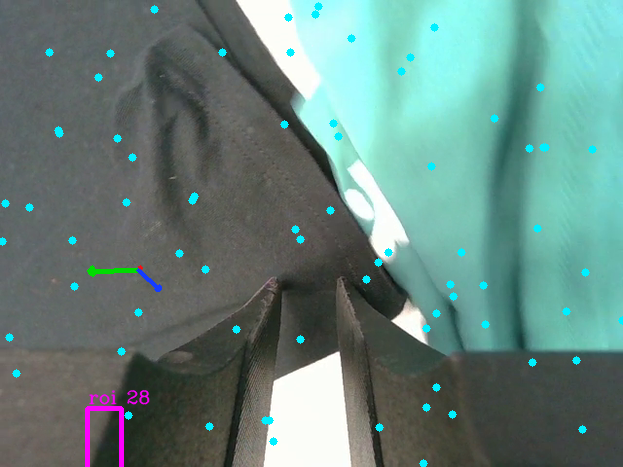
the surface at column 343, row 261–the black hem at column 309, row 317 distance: 1.2 inches
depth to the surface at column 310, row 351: 6.2 inches
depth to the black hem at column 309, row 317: 6.0 inches
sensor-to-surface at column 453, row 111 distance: 3.6 inches
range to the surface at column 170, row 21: 5.6 inches
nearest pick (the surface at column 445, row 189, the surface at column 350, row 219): the surface at column 445, row 189
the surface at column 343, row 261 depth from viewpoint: 5.6 inches
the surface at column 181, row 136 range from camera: 5.9 inches
